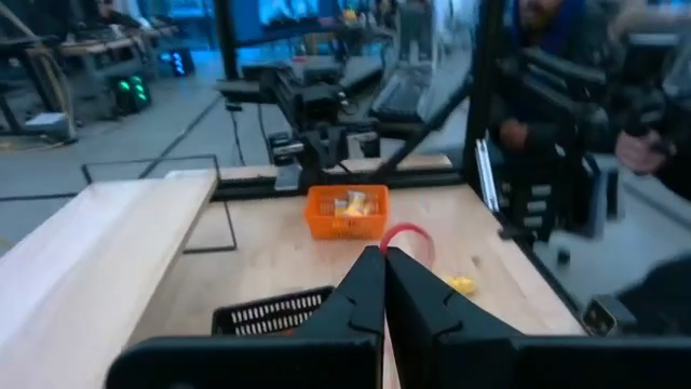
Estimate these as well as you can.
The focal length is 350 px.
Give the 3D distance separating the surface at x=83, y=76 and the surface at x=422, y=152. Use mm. 4004 mm
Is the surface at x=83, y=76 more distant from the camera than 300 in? no
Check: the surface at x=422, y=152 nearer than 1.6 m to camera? yes
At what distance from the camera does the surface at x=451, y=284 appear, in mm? 521 mm
